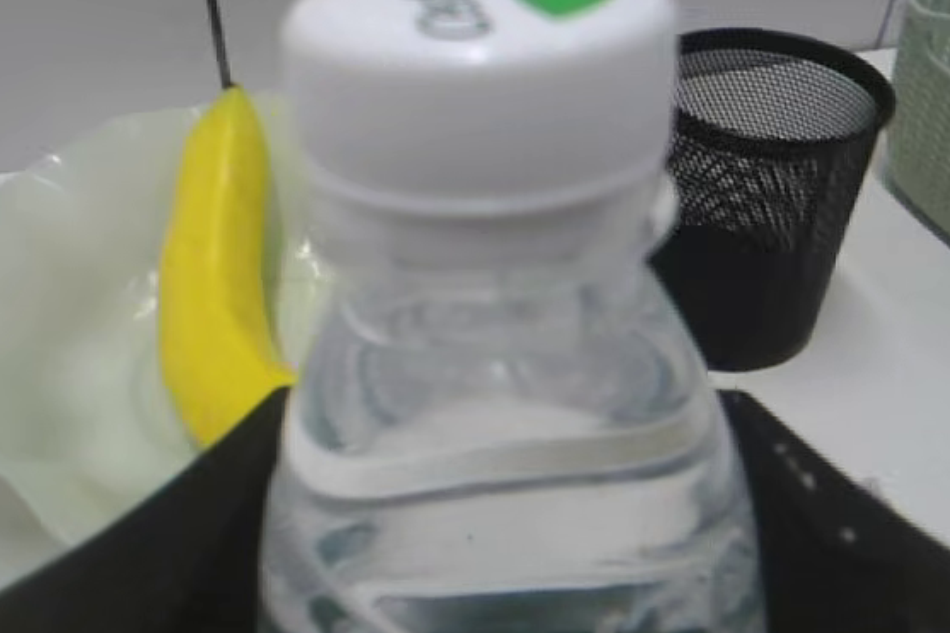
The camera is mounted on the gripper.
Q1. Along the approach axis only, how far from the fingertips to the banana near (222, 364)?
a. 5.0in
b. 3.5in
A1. a

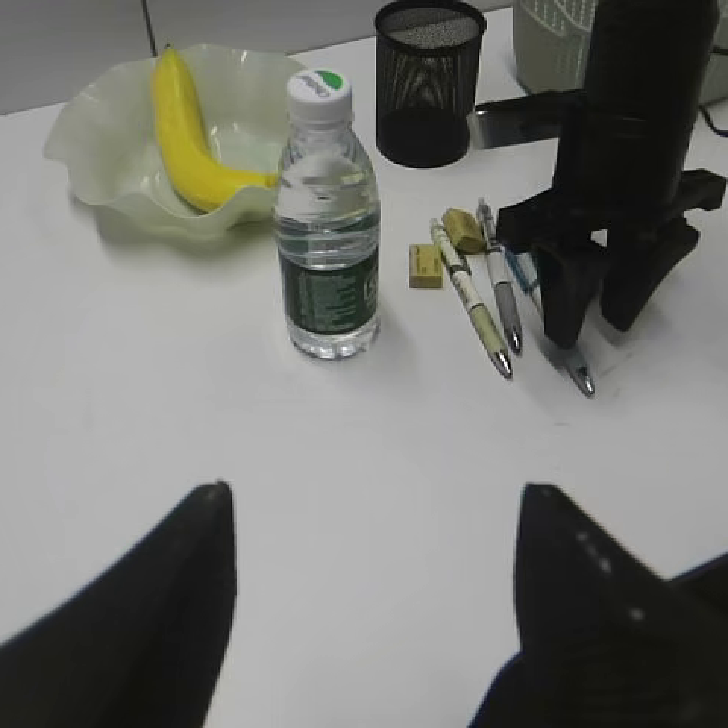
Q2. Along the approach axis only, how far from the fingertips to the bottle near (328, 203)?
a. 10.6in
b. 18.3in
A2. a

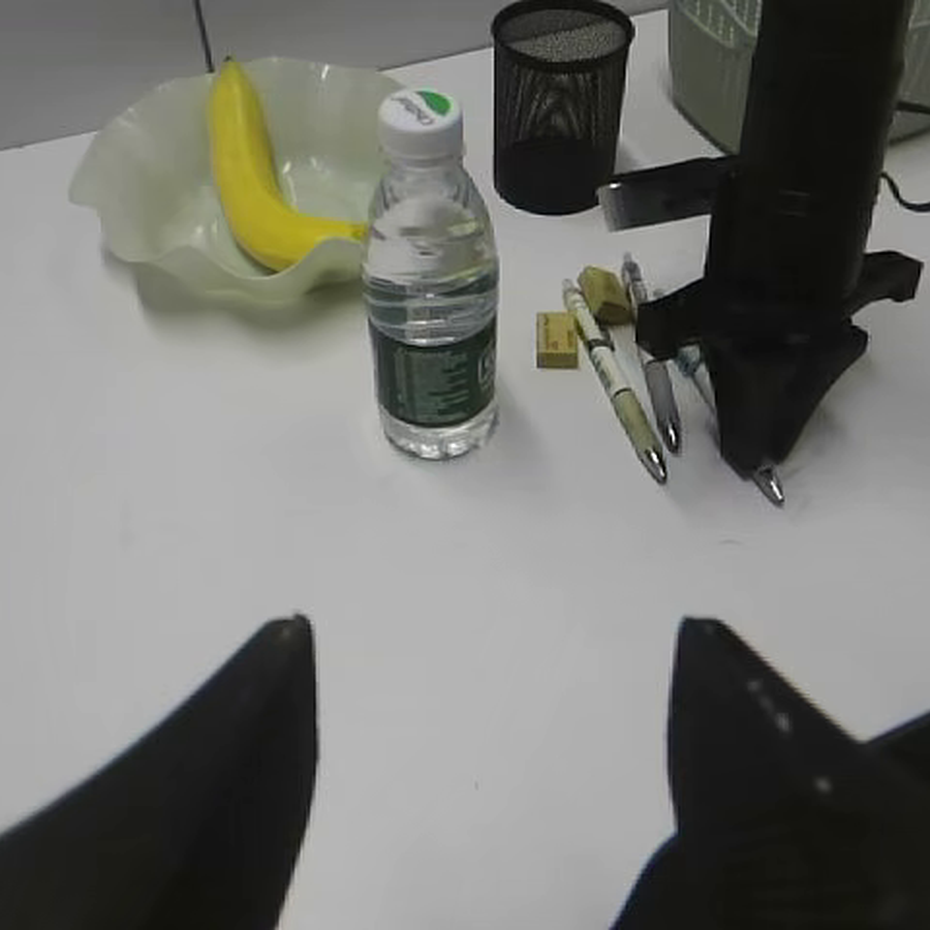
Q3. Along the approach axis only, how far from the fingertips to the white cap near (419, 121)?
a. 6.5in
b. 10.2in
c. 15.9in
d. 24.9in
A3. b

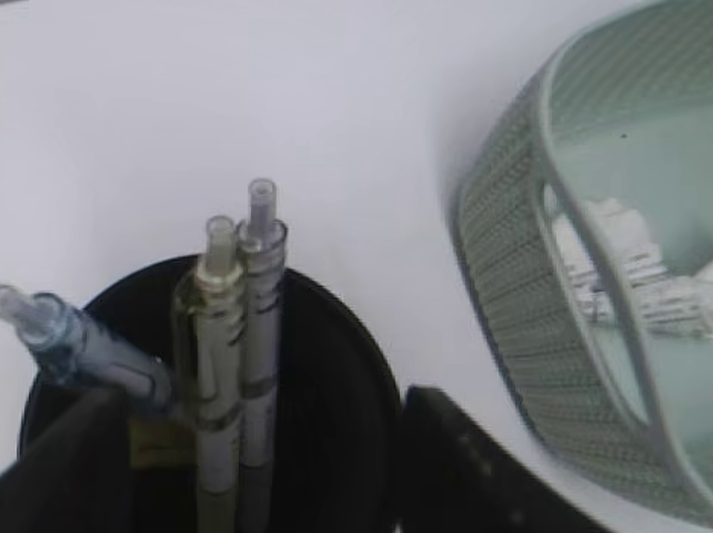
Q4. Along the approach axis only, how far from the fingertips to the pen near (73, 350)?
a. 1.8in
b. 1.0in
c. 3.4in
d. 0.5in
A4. b

